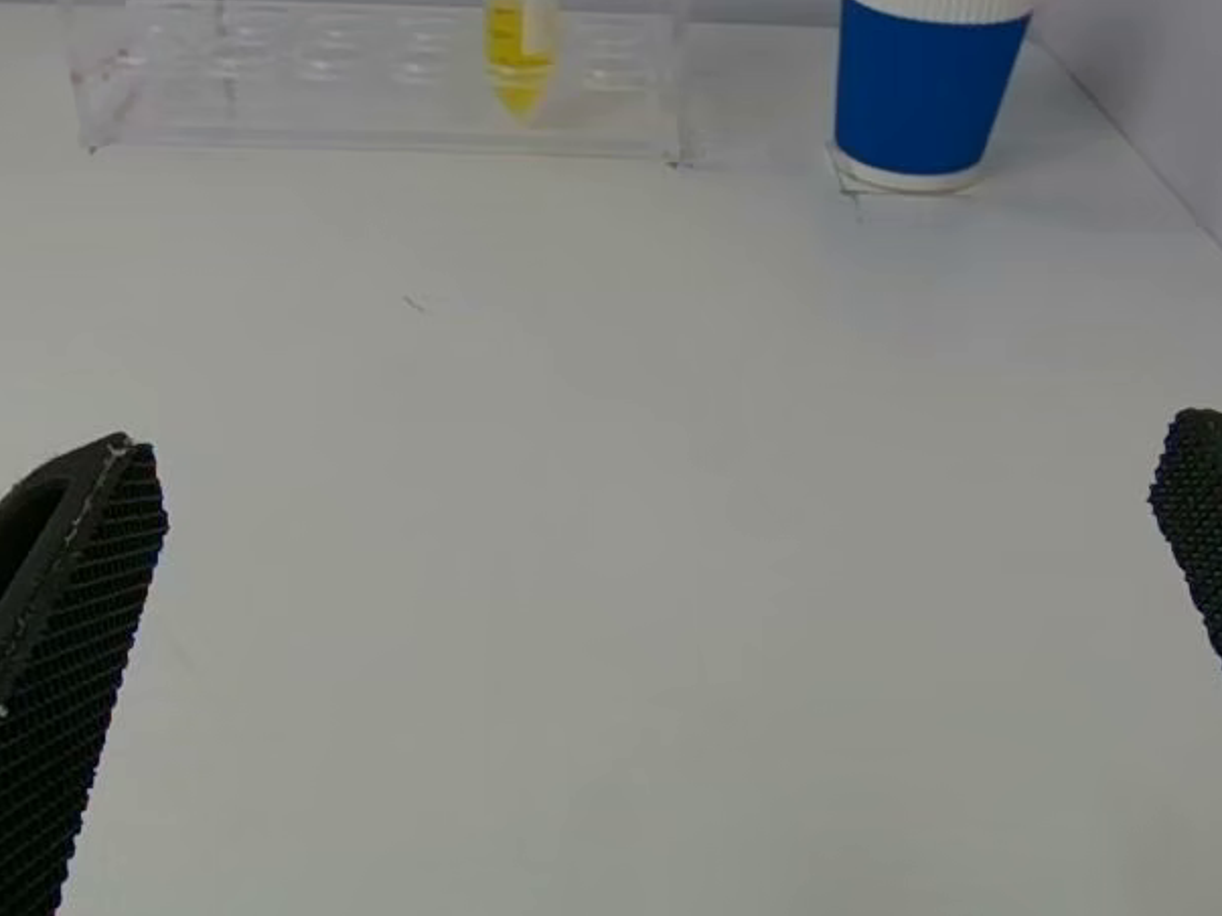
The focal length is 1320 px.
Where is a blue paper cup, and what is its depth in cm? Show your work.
Location: (939, 3)
Endpoints: (840, 42), (1018, 50)
Apparent size = √((1018 − 840)² + (50 − 42)²) = 178 px
Physical size ≈ 6.3 cm
Depth = focal length × physical size ÷ apparent size = 1320 × 6.3 ÷ 178 = 46.7 cm
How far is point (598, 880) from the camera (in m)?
0.26
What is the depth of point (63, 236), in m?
0.46
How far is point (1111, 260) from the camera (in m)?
0.47
